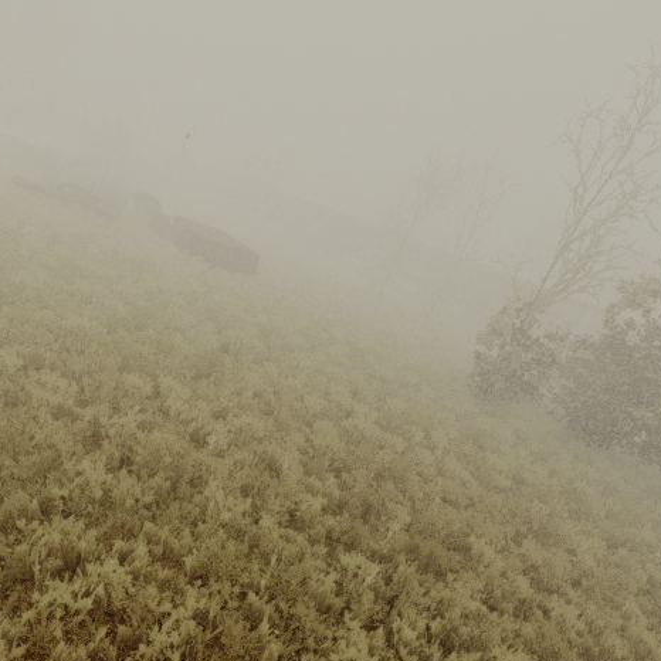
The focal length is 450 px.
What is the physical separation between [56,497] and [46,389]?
2180 mm

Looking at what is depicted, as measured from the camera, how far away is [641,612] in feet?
25.5

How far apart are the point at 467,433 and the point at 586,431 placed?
200 inches

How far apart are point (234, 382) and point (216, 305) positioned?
5.16 metres

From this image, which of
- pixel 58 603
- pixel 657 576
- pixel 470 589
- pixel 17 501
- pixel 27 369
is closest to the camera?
pixel 58 603

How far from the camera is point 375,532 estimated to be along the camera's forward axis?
22.4 ft

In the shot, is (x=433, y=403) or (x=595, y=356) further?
(x=595, y=356)

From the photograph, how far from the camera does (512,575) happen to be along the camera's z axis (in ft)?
21.9

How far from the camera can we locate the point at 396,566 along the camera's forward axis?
20.0 ft

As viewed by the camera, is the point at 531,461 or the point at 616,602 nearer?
the point at 616,602

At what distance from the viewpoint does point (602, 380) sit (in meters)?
15.7

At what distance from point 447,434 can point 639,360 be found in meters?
6.79

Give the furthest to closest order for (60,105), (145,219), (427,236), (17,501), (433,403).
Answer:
(427,236) → (60,105) → (145,219) → (433,403) → (17,501)

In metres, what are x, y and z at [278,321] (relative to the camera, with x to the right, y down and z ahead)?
(-1.81, -0.29, 15.41)

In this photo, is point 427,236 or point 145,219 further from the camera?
point 427,236

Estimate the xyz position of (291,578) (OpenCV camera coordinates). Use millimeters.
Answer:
(-436, 2715, 4823)

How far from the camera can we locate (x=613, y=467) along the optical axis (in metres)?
14.4

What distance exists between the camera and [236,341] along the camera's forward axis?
11803mm

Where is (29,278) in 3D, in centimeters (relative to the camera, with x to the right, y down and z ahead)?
(-662, -113, 951)

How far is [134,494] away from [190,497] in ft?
3.02
